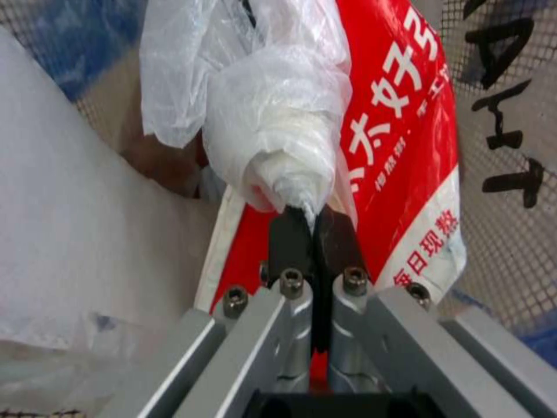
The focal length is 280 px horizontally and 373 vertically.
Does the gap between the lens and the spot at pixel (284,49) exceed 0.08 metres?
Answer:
yep
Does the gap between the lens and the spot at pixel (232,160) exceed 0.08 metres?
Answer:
yep
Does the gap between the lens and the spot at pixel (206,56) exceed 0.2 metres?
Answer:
nope
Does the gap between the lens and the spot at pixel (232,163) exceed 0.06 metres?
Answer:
yep
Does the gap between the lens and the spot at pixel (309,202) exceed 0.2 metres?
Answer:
nope
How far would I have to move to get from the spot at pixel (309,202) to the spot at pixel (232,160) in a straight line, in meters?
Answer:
roughly 0.036 metres
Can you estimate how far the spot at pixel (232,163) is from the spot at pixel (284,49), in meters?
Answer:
roughly 0.042 metres
